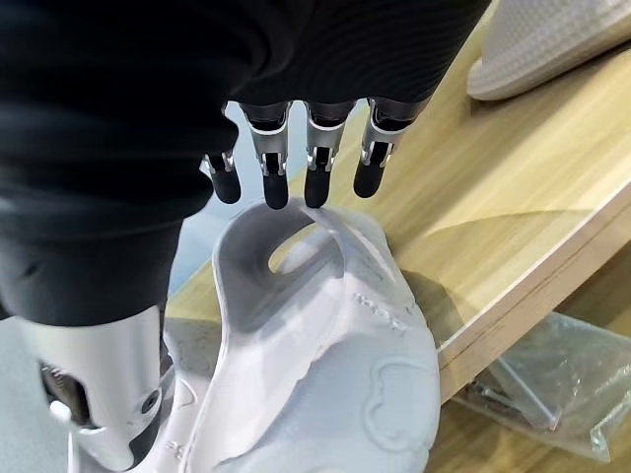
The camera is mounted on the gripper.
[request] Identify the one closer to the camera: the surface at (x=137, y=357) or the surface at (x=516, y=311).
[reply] The surface at (x=137, y=357).
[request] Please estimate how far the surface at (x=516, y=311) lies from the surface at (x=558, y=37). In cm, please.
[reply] About 17.5 cm.
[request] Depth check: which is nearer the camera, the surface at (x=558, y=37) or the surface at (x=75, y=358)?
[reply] The surface at (x=75, y=358).
